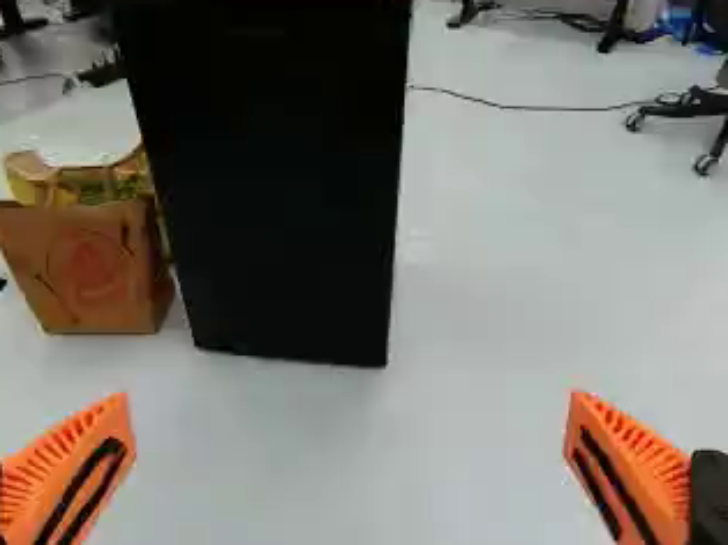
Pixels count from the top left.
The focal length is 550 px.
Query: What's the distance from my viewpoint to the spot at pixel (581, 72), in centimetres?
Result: 270.0 centimetres
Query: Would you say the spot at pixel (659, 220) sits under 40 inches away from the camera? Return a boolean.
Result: false
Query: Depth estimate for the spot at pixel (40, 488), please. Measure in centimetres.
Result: 12.7 centimetres
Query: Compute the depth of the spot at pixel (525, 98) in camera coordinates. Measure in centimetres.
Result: 244.4 centimetres
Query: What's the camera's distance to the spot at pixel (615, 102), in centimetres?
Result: 241.4 centimetres
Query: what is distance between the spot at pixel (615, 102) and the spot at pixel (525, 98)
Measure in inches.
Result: 14.9 inches
